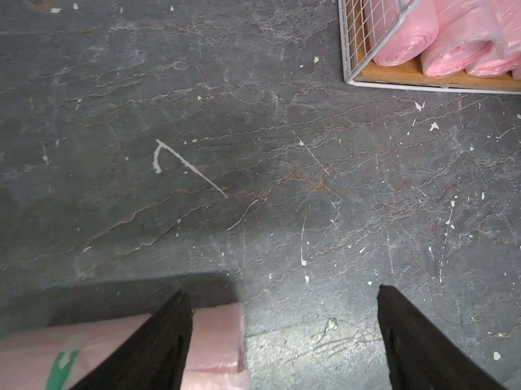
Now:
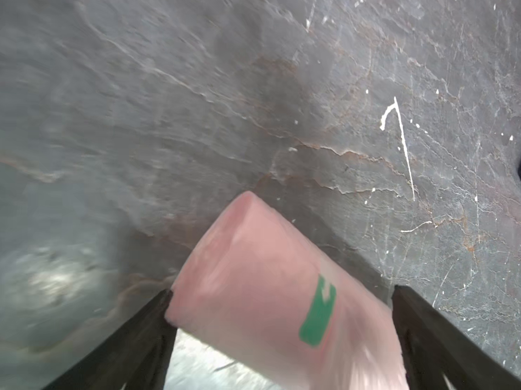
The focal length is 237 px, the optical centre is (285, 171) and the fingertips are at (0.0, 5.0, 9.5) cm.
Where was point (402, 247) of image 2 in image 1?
[237, 240]
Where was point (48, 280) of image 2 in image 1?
out of view
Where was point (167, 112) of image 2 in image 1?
out of view
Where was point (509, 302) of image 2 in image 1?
[404, 195]
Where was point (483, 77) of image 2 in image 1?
[245, 41]
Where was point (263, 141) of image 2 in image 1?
[60, 262]
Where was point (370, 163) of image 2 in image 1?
[164, 205]
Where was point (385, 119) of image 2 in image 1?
[157, 163]
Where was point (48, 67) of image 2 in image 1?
out of view
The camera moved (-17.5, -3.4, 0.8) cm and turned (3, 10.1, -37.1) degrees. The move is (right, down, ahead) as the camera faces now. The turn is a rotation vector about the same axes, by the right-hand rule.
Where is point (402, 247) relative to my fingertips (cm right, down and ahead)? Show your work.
Same point in image 1: (237, 240)
Lens distortion: small
Corrected for the turn = (237, 240) rotated by (-3, -10.1, 37.1) degrees = (154, 197)
Parallax in x = 154 - 402 = -248 px
Pixels from centre = 154 - 285 = -131 px
Depth = (focal length * move right - pixels from centre * move ahead) / parallax = (237 * (-17.5) - (-131) * 0.8) / (-248) = (-4147.5 - (-104.8)) / (-248) = -4042.7 / (-248) = 16.3 cm
Right of the camera ≈ 8.1 cm
Down from the camera ≈ 4.9 cm
Offset = (right, down, depth) - fingertips = (8.1, 4.9, 16.3) - (0.0, 5.0, 9.5) = (8.1, -0.1, 6.8) cm
Is that point where the fingertips would close? no
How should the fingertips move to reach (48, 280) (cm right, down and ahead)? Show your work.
Same point in image 1: out of view, so can't triangulate
Depth ≈ 8.8 cm
Right of the camera ≈ -8.9 cm
Down from the camera ≈ 3.8 cm
Offset = (right, down, depth) - fingertips = (-8.9, 3.8, 8.8) - (0.0, 5.0, 9.5) = (-8.9, -1.2, -0.7) cm
Is that point where the fingertips would close? no
